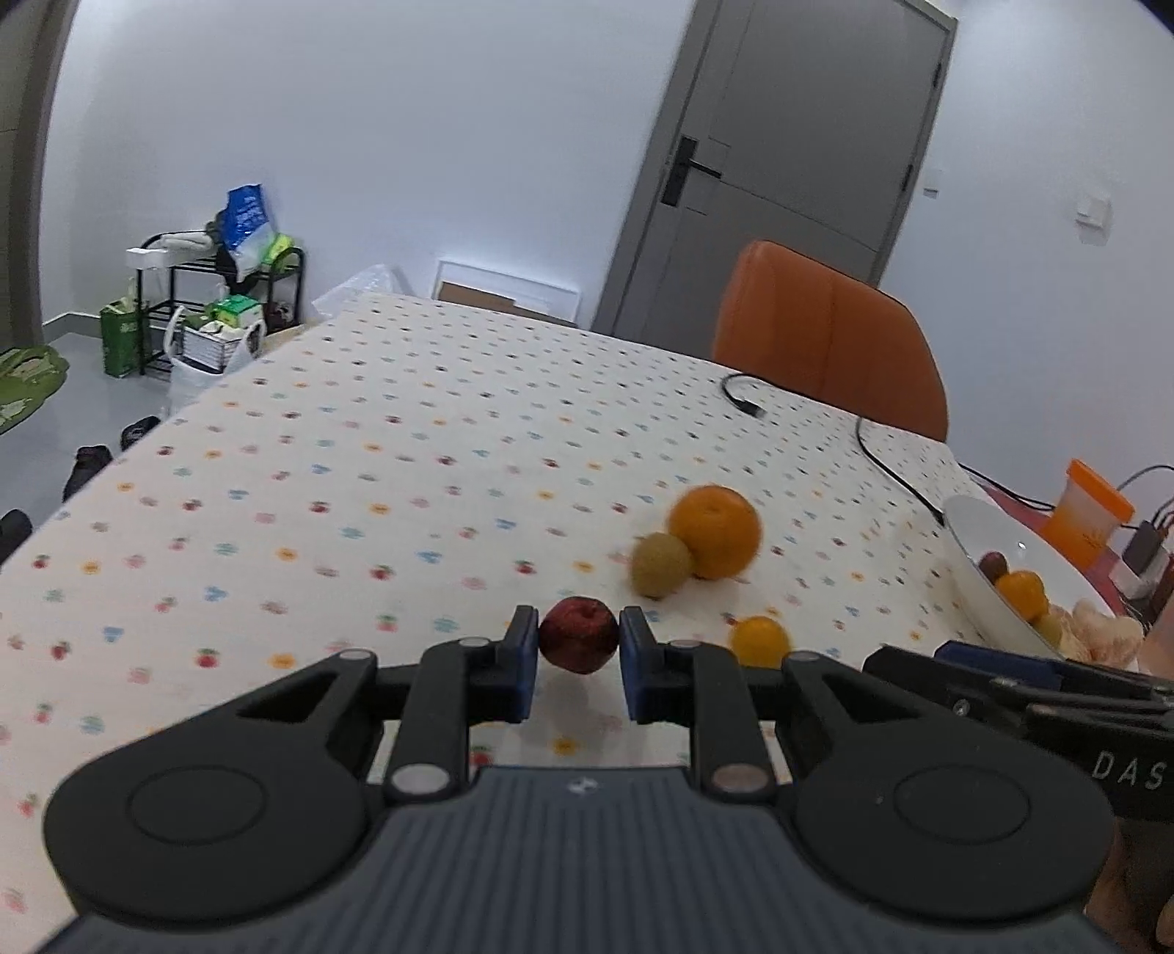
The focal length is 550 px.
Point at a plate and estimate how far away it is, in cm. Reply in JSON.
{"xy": [976, 536], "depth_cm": 32.9}
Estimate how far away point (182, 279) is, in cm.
147.4
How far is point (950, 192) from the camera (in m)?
1.186
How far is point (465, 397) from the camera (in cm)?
32.6
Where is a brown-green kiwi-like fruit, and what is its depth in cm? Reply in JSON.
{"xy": [661, 566], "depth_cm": 21.1}
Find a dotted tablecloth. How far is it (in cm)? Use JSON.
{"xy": [382, 470], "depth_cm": 23.8}
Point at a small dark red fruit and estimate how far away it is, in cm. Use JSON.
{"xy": [578, 635], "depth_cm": 13.8}
